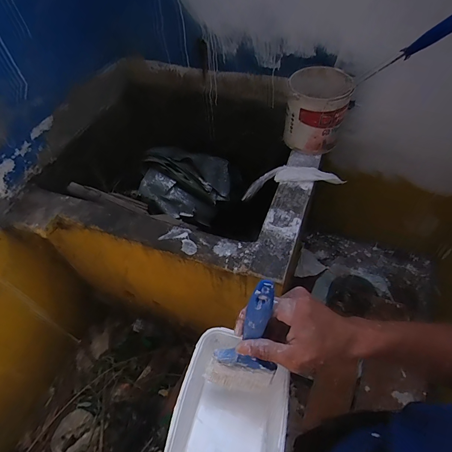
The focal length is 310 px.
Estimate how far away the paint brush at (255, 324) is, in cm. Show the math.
Opposite edges: (273, 283), (226, 388)
True size across the line of sight ≈ 12.3 cm
Apparent size = sqrt((273 - 226)^2 + (388 - 283)^2) = 115 px
Depth = focal length * true size / apparent size = 310 * 12.3 / 115 = 33.2 cm
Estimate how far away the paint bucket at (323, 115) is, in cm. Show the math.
Opposite edges: (318, 66), (318, 154)
True size across the line of sight ≈ 27.0 cm
Apparent size = 154 - 66 = 88 px
Depth = focal length * true size / apparent size = 310 * 27.0 / 88 = 95.1 cm
